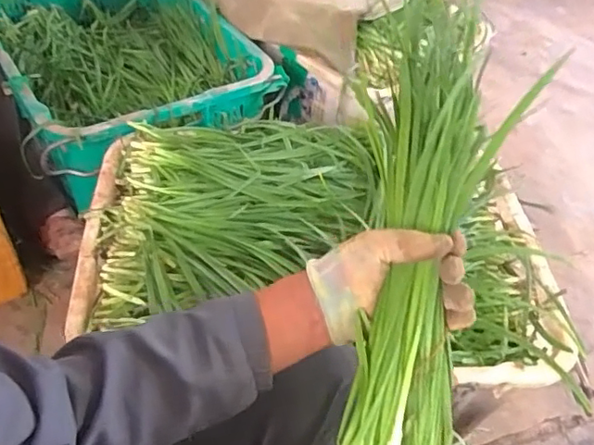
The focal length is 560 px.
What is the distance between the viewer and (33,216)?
1.157m

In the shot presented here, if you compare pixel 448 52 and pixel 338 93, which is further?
pixel 338 93

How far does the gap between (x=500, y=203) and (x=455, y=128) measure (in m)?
0.531

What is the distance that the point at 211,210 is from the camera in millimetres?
802

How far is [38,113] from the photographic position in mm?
955

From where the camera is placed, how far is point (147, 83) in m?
1.279

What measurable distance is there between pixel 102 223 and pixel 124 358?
45.9 cm

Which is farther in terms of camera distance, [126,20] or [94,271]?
[126,20]

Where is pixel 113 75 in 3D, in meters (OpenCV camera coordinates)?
(-0.418, -0.335, 1.260)

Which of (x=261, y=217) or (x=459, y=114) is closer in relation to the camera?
(x=459, y=114)

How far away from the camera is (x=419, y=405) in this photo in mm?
441

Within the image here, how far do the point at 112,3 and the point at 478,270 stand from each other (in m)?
1.157

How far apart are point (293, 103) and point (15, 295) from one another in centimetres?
72.6

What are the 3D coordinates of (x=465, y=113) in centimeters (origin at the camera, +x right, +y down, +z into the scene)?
(14.0, -9.1, 47.9)

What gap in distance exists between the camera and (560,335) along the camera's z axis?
0.788 meters

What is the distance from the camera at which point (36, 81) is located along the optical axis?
3.930 ft

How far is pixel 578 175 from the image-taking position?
1.667m

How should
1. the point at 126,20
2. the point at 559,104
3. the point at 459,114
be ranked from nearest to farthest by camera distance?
the point at 459,114 → the point at 126,20 → the point at 559,104

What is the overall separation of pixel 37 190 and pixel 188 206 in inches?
19.11

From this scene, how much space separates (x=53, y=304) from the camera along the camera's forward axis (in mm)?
1157

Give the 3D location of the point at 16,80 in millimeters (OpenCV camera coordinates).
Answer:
(-516, -260, 1008)

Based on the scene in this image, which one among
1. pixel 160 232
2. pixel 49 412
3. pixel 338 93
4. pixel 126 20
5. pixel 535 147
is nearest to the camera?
pixel 49 412

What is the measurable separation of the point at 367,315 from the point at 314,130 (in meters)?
0.572
